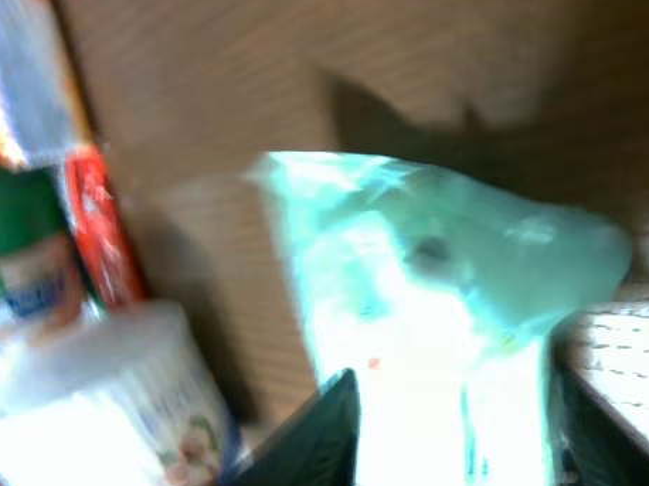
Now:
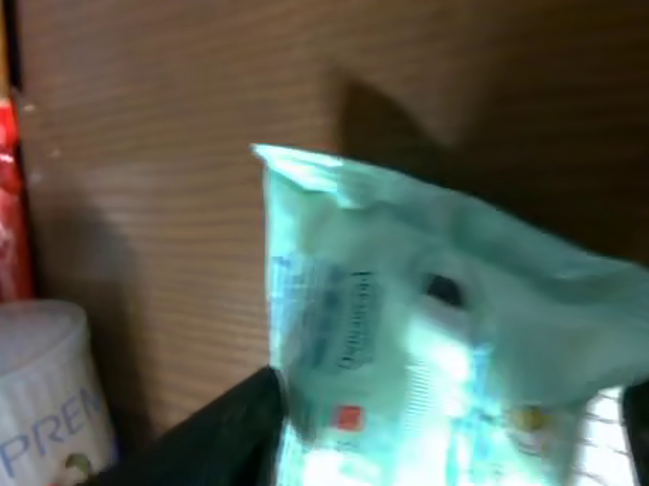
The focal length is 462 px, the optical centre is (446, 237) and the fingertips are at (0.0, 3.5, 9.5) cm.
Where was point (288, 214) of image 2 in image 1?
[302, 206]
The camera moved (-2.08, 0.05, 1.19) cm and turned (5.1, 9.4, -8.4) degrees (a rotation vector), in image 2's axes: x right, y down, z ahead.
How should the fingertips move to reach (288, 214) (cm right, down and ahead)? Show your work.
In image 1: (302, 206)
Lens distortion: small
Without the rotation = (302, 206) rotated by (-5.1, -9.4, 8.4) degrees = (218, 219)
Shift in x = 218 − 288 = -70 px
Pixels from centre = 218 − 446 = -228 px
Depth = (focal length × move right − pixels from centre × move ahead) / shift = (462 × (-2.08) − (-228) × 1.19) / (-70) = (-960.96 − (-271.32)) / (-70) = -689.64 / (-70) = 9.9 cm
Right of the camera = (x − centre x) × depth / focal length = (288 − 446) × 9.9 / 462 = -3.4 cm
Down from the camera = (y − centre y) × depth / focal length = (214 − 237) × 9.9 / 462 = -0.5 cm
From the fingertips = (right, down, depth) − fingertips = (-3.4, -0.5, 9.9) − (0.0, 3.5, 9.5) = (-3.4, -4.0, 0.4) cm
Between the fingers? no
